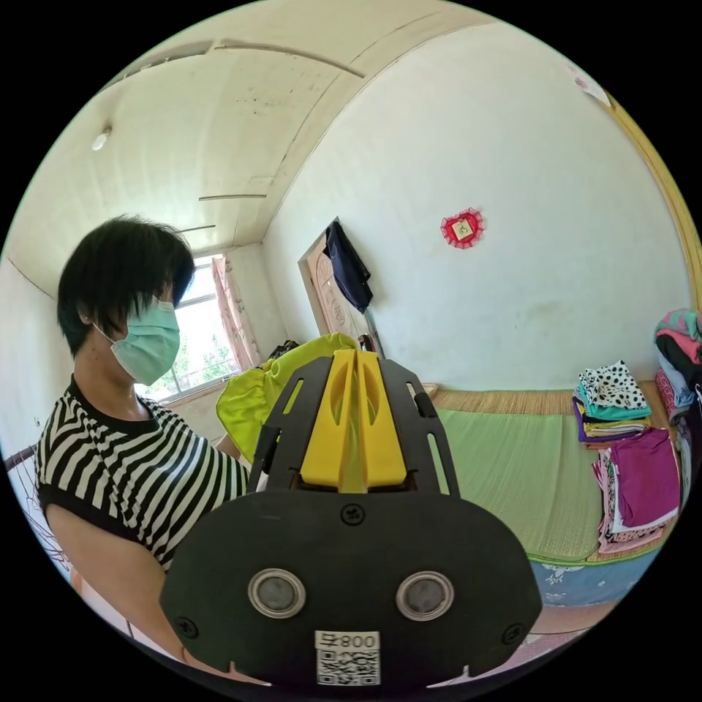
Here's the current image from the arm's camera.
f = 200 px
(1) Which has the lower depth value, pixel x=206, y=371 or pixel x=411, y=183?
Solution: Pixel x=411, y=183.
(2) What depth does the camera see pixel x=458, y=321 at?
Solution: 1.30 m.
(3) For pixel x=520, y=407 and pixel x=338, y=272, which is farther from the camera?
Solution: Pixel x=338, y=272.
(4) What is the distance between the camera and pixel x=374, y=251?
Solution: 1.62 m.
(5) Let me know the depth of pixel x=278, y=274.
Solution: 3.15 m.
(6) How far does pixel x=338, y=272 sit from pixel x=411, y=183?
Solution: 0.98 m.
